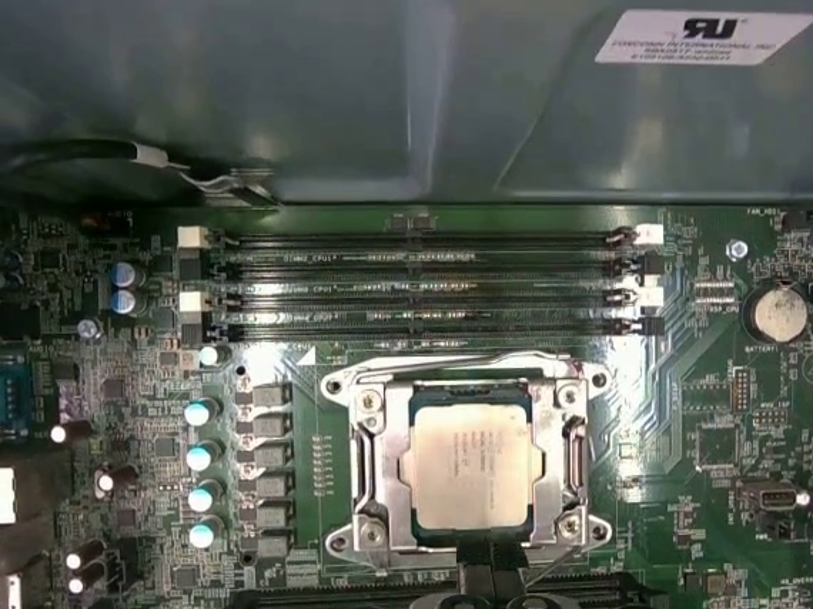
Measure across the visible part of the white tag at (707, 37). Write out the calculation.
Actual size ≈ 3.0 cm
Edge pixels: (610, 36), (791, 39)
Apparent size = √((791 − 610)² + (39 − 36)²) = 181 px
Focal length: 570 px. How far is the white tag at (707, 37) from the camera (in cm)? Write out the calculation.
Distance = focal length × actual size ÷ apparent size = 570 × 3.0 ÷ 181 = 9.4 cm
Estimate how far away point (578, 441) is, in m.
0.201
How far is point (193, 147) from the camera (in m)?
0.150
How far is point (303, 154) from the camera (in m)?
0.156
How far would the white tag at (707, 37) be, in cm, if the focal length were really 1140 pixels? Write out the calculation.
Distance = focal length × actual size ÷ apparent size = 1140 × 3.0 ÷ 181 = 18.9 cm
